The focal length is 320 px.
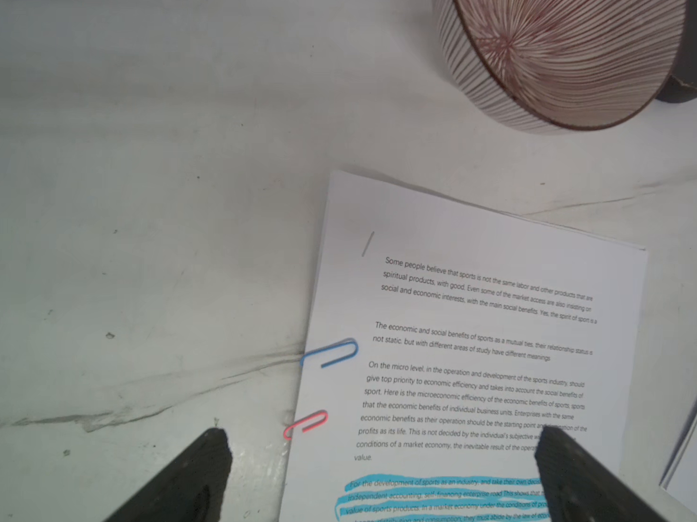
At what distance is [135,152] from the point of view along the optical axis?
0.466 feet

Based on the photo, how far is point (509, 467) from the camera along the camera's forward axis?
18.0cm

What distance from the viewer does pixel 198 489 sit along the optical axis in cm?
8.4

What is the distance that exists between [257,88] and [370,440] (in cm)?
17.0

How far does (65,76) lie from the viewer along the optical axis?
0.137m

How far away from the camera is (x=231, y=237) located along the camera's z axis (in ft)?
0.491

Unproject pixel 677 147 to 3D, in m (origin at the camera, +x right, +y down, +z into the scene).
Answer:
(0.226, -0.073, 0.199)

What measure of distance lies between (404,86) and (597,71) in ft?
0.302

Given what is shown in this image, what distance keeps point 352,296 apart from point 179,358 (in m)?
0.081

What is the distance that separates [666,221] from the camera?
198 millimetres

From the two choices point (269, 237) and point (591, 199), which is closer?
point (269, 237)

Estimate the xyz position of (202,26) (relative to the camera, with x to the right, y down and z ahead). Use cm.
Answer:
(-6.3, -9.6, 14.6)

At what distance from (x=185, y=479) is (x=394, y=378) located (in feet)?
0.353

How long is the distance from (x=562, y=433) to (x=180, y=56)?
0.193m

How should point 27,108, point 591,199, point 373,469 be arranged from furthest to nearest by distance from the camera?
point 591,199 > point 373,469 > point 27,108

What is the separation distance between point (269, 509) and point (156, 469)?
2.11 inches

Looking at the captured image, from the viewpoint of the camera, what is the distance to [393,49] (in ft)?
0.529

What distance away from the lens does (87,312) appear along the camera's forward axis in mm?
140

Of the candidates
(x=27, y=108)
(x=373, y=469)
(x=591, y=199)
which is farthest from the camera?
(x=591, y=199)

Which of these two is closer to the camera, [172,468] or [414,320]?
[172,468]

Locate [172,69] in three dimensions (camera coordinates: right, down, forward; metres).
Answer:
(-0.074, -0.077, 0.144)

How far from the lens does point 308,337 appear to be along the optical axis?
15.6 centimetres

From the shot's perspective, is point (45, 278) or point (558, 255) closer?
point (45, 278)
